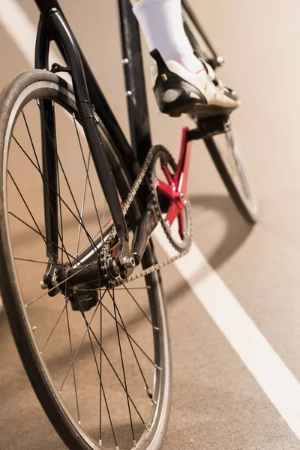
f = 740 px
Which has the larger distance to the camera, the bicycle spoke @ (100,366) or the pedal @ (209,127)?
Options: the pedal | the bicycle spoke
the pedal

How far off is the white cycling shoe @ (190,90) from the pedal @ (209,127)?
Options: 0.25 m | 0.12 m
0.25 m

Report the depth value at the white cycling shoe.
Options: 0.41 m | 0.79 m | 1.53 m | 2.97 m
1.53 m

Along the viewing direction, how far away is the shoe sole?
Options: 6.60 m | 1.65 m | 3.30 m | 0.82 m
1.65 m

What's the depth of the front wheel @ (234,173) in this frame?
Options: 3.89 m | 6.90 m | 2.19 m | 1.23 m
2.19 m

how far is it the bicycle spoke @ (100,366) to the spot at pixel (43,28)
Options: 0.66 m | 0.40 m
0.66 m

